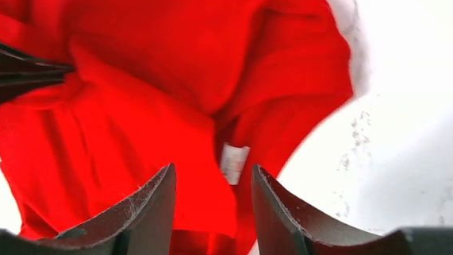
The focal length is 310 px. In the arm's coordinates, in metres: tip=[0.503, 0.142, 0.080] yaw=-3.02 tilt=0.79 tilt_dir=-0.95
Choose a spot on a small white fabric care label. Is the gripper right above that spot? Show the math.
Small white fabric care label: at (235, 157)
Going straight down, the gripper lands at: (249, 150)
Error right in the picture ≈ -0.009 m
Error up in the picture ≈ -0.005 m
Picture right, in the arm's axes = (cos(yaw), sin(yaw)) = (cos(-3.02), sin(-3.02)) = (-0.993, -0.121)
Picture up, in the arm's axes = (-sin(yaw), cos(yaw)) = (0.121, -0.993)
Move = error right × picture right + error up × picture up = -0.009 × (-0.993, -0.121) + (-0.005) × (0.121, -0.993) = (0.008, 0.006) m
New position = tip + move = (0.503, 0.142) + (0.008, 0.006) = (0.511, 0.148) m
Length of the move = √(0.008² + 0.006²) = 0.010 m
Lined up (within 0.02 m)? 0.010 < 0.02, so yes
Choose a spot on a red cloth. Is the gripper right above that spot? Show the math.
Red cloth: at (192, 63)
Going straight down, the gripper lands at: (249, 150)
Error right in the picture ≈ -0.041 m
Error up in the picture ≈ 0.054 m
Picture right, in the arm's axes = (cos(yaw), sin(yaw)) = (cos(-3.02), sin(-3.02)) = (-0.993, -0.121)
Picture up, in the arm's axes = (-sin(yaw), cos(yaw)) = (0.121, -0.993)
Move = error right × picture right + error up × picture up = -0.041 × (-0.993, -0.121) + 0.054 × (0.121, -0.993) = (0.047, -0.049) m
New position = tip + move = (0.503, 0.142) + (0.047, -0.049) = (0.550, 0.093) m
Length of the move = √(0.047² + (-0.049)²) = 0.068 m
Lined up (within 0.02 m)? 0.068 ≥ 0.02, so no
